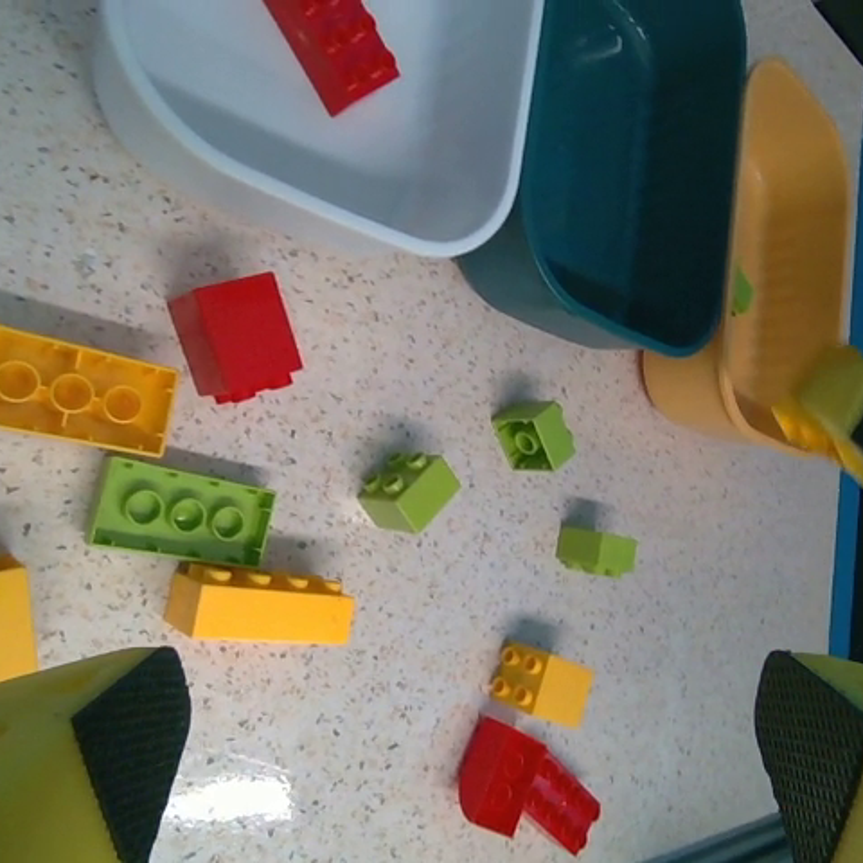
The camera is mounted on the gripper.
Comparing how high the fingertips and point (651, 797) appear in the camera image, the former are higher.
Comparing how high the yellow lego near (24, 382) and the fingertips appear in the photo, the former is higher.
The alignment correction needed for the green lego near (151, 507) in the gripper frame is 12 centimeters left and 7 centimeters down.
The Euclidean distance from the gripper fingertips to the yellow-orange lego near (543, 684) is 28 centimeters.
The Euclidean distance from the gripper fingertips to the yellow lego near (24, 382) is 19 centimeters.
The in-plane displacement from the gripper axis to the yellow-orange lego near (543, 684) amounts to 4 centimeters right and 20 centimeters down.
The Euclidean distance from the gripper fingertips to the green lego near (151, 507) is 20 centimeters.
